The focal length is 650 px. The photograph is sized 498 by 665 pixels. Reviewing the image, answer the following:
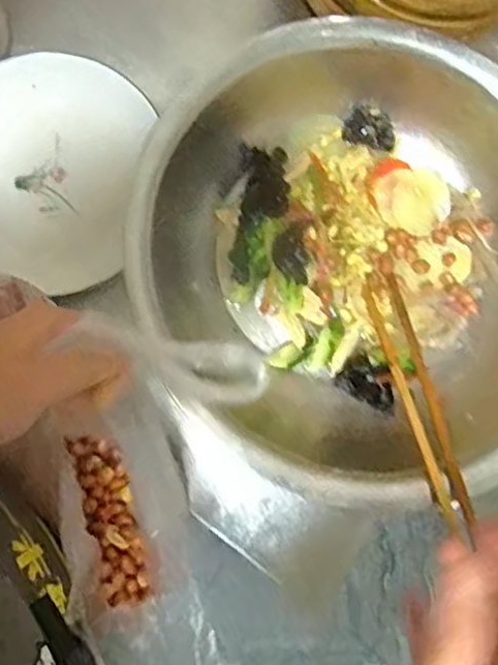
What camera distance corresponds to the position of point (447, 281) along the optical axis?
56.5 centimetres

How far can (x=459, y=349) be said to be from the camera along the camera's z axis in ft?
1.881

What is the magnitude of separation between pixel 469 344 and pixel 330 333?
0.366ft

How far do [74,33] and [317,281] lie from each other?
13.01 inches

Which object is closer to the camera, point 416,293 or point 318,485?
point 318,485

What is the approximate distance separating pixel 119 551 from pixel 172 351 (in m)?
0.221

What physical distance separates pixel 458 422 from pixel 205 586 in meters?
0.940

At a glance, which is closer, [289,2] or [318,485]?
[318,485]

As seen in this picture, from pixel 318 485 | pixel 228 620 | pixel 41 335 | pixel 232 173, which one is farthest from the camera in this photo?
pixel 228 620

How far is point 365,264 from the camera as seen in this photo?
533 millimetres

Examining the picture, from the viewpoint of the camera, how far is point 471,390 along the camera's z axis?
550mm

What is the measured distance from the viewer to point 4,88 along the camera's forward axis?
503 millimetres

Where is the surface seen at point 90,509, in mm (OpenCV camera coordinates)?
(-113, 115, 475)

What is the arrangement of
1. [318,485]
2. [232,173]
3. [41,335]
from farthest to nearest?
[232,173] > [318,485] > [41,335]

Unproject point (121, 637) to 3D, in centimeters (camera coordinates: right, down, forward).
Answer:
(-8.3, 17.8, 44.3)

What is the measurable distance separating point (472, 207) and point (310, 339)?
0.175m

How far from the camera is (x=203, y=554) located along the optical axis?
4.459ft

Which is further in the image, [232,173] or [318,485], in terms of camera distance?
[232,173]

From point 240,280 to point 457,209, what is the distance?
192 mm

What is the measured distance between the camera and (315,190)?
55.1cm

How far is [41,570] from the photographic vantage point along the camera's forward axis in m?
0.423

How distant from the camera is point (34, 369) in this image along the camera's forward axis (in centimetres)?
30.8

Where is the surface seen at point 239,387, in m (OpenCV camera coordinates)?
(-0.007, 0.023, 0.333)
